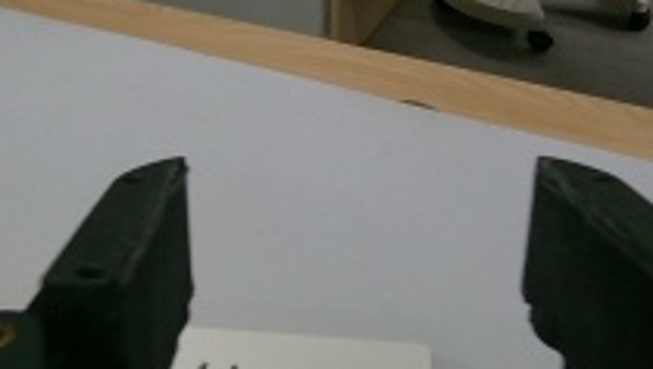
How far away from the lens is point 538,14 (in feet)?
5.72

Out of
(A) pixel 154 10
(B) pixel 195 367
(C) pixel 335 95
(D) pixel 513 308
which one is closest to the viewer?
(B) pixel 195 367

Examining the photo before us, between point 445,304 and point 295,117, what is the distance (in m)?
0.17

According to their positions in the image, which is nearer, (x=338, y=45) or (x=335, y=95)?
(x=335, y=95)

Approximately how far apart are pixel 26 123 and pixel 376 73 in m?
0.24

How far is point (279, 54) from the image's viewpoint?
51.1 cm

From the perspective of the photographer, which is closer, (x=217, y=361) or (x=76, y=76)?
(x=217, y=361)

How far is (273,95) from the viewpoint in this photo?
0.44m

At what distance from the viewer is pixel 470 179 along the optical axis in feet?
1.21

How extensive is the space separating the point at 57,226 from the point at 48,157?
0.207ft

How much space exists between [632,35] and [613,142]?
160.4 centimetres

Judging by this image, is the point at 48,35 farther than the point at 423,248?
Yes

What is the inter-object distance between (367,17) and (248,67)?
1.35 meters

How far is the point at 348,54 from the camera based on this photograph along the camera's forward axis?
1.685 ft

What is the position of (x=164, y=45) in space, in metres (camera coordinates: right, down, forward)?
(-0.119, -0.102, 0.490)

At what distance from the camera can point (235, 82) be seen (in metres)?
0.45

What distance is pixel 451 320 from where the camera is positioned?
0.962ft

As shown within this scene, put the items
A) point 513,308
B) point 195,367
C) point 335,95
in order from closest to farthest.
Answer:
point 195,367 < point 513,308 < point 335,95

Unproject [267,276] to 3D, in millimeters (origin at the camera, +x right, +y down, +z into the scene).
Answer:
(-27, 42, 311)

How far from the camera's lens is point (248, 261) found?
0.32 m

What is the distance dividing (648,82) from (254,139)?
1.51 metres

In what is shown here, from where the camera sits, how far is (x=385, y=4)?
6.124 ft

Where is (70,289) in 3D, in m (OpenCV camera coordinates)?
(-0.026, 0.010, 0.068)
